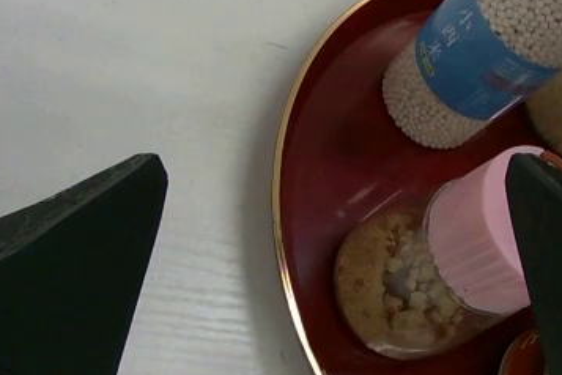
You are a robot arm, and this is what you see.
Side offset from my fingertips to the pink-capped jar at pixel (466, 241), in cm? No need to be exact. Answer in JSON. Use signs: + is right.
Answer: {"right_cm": 4}
